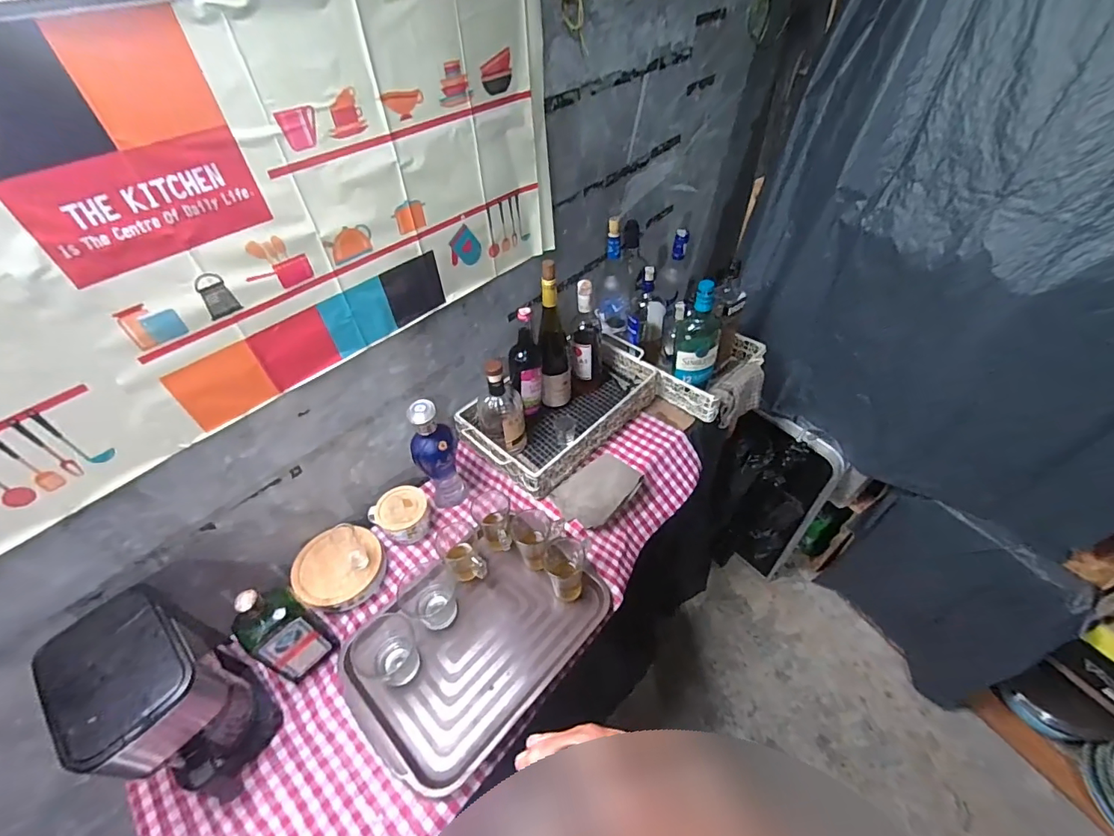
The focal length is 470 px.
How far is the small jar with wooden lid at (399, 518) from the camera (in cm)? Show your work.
Endpoints: (367, 514), (431, 513)
Real size: about 12.6 cm
Size in pixels = sqrt((431 - 367)^2 + (514 - 513)^2) = 64 px
Distance = focal length * real size / size in pixels = 470 * 12.6 / 64 = 92.5 cm
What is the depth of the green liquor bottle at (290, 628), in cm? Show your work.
Endpoints: (240, 592), (316, 667)
Real size: about 16.7 cm
Size in pixels = sqrt((316 - 240)^2 + (667 - 592)^2) = 107 px
Distance = focal length * real size / size in pixels = 470 * 16.7 / 107 = 73.4 cm
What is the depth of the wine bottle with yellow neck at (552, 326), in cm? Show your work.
Endpoints: (548, 259), (558, 407)
Real size: about 31.1 cm
Size in pixels = sqrt((558 - 548)^2 + (407 - 259)^2) = 148 px
Distance = focal length * real size / size in pixels = 470 * 31.1 / 148 = 98.8 cm
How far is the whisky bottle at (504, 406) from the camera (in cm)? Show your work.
Endpoints: (492, 359), (507, 452)
Real size: about 19.2 cm
Size in pixels = sqrt((507 - 492)^2 + (452 - 359)^2) = 94 px
Distance = focal length * real size / size in pixels = 470 * 19.2 / 94 = 96.0 cm
